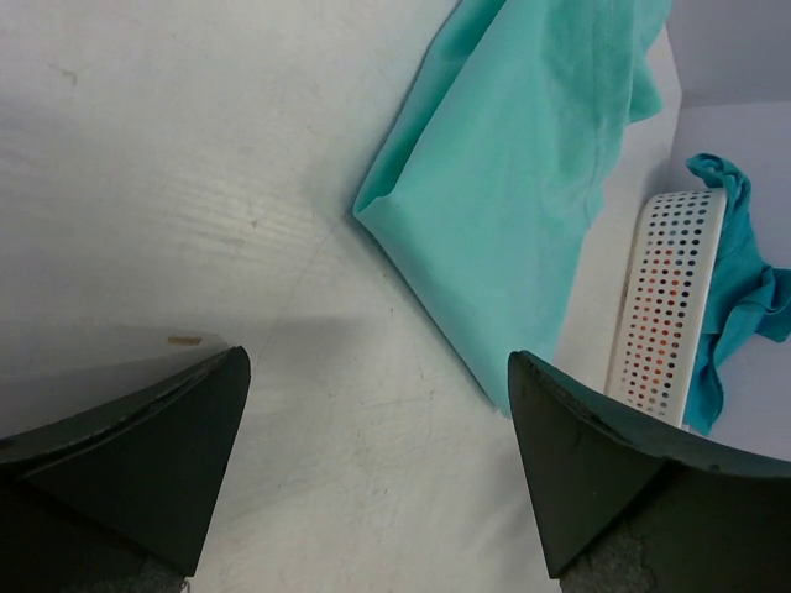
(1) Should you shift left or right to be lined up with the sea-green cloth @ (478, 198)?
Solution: right
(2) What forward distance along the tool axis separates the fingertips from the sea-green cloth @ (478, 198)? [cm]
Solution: 8.7
